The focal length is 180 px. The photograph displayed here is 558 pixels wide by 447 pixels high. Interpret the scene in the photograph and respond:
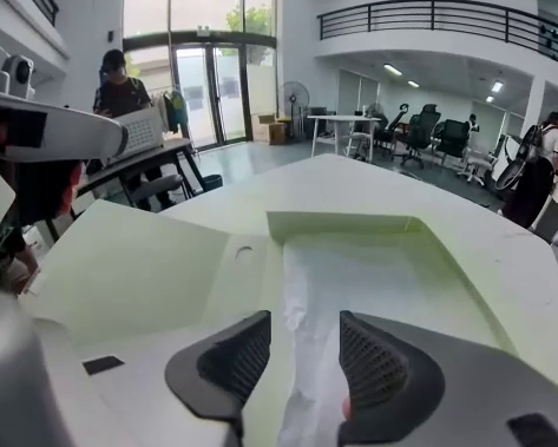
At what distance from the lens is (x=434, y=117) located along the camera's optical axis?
2401 millimetres

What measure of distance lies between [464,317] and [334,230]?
0.193 metres

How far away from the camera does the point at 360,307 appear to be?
0.156m

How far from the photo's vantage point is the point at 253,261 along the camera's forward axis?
0.226 metres

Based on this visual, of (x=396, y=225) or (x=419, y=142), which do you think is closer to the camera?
(x=396, y=225)

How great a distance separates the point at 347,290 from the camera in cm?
17.4

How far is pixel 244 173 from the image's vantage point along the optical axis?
3.129 metres

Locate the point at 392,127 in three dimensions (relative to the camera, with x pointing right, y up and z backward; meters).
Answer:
(2.576, 2.281, -3.397)

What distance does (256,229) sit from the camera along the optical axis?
0.277 metres

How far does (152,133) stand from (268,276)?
1494 millimetres

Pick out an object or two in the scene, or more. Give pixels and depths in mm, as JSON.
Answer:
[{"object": "paper", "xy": [337, 273], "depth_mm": 194}]

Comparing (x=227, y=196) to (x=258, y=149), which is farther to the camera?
(x=258, y=149)

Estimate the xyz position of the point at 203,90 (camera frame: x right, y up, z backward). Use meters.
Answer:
(-2.052, 3.414, -3.973)

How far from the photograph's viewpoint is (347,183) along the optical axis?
386 mm

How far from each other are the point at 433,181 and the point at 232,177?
3574 mm

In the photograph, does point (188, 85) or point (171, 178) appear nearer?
point (171, 178)

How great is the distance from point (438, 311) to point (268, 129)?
512.6 centimetres

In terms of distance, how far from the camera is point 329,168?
0.471 m
